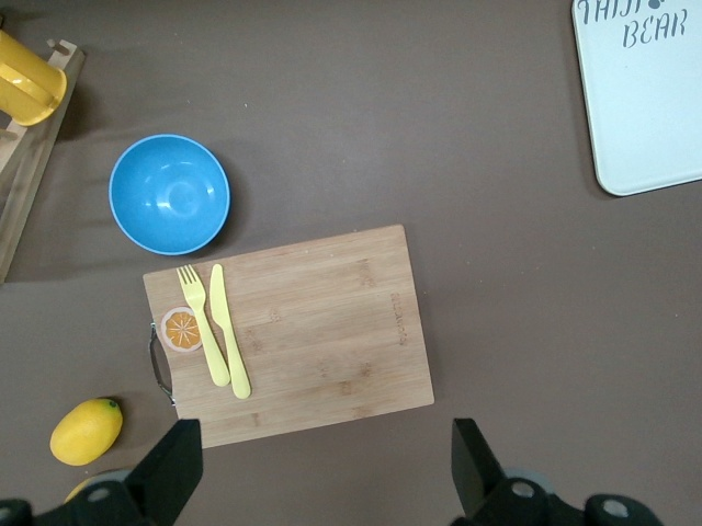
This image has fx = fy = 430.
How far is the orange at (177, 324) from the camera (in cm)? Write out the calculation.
True size ≈ 5.7 cm
Opposite edges: (174, 308), (184, 351)
Size in the image = √((184 − 174)² + (351 − 308)²) = 44 px
Distance = focal length × true size / size in the image = 430 × 5.7 / 44 = 55.7 cm
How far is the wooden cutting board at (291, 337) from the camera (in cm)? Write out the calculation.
True size ≈ 32.2 cm
Opposite edges: (168, 361), (418, 314)
Size in the image = √((418 − 168)² + (361 − 314)²) = 254 px
Distance = focal length × true size / size in the image = 430 × 32.2 / 254 = 54.5 cm
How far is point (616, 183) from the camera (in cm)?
54.3
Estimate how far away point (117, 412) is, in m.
0.525
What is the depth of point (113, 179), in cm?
47.0
